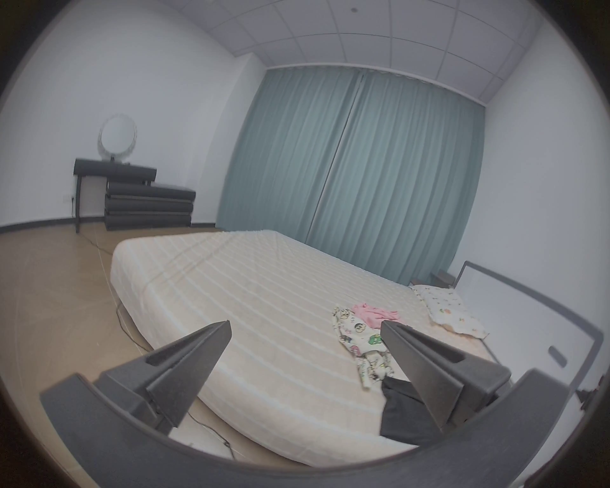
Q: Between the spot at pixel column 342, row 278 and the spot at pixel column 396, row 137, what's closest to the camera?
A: the spot at pixel column 342, row 278
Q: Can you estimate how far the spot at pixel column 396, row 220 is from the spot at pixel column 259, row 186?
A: approx. 180 centimetres
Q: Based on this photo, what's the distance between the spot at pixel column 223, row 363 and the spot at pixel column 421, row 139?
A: approx. 235 centimetres
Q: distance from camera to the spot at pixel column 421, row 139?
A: approx. 140 centimetres
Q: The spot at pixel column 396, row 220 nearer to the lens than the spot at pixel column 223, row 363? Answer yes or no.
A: no
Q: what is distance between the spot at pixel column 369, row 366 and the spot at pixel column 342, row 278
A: approx. 75 centimetres
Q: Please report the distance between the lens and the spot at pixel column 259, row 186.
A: approx. 219 centimetres
